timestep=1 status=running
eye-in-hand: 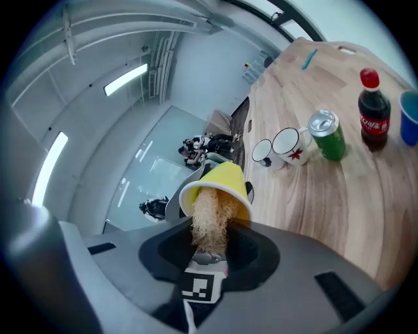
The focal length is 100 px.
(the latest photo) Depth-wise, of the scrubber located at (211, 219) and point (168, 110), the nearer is the scrubber located at (211, 219).
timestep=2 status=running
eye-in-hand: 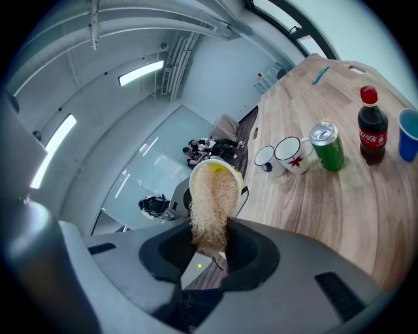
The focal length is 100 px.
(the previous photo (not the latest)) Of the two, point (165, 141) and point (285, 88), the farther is point (165, 141).
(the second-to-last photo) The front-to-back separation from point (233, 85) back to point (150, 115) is 0.37 m.
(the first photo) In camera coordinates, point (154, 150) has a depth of 2.66 m.
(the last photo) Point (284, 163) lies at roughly 0.22 m from the camera.
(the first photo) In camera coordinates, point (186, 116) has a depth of 3.42 m.
